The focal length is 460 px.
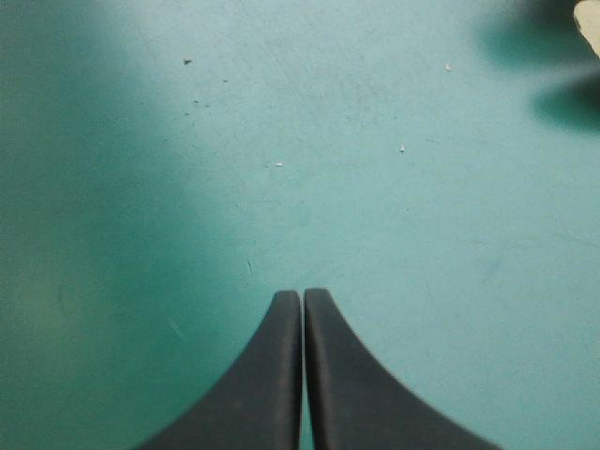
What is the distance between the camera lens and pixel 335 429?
0.062m

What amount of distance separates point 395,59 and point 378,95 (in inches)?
1.55

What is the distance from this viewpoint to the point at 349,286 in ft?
0.875

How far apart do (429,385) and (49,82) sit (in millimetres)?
353

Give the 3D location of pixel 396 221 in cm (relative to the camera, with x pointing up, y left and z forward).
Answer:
(-1.2, -6.2, 28.6)

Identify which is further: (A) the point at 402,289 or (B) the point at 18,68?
(B) the point at 18,68

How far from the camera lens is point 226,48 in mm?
382

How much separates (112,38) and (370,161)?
9.79 inches

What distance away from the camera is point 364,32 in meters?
0.379

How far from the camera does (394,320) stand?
0.837 ft

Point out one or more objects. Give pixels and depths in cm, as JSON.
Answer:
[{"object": "bare teal-green cover", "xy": [376, 206], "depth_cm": 29.3}]

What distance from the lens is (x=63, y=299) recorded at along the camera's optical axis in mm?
277

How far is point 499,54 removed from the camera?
0.353m

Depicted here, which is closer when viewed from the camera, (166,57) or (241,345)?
(241,345)

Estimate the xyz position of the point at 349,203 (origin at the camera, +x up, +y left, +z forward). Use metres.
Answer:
(-0.001, -0.034, 0.296)

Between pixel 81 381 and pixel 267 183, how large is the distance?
0.513 feet

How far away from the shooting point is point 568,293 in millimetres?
256
